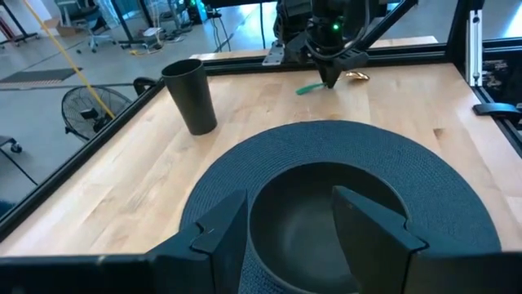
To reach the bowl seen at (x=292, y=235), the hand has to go right.
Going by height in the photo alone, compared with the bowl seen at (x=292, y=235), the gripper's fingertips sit higher.
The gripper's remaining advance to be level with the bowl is 15.5 cm.
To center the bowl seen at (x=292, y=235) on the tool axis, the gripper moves 2.3 cm to the right and 14.0 cm down.
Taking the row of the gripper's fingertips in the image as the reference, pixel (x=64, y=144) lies above it.
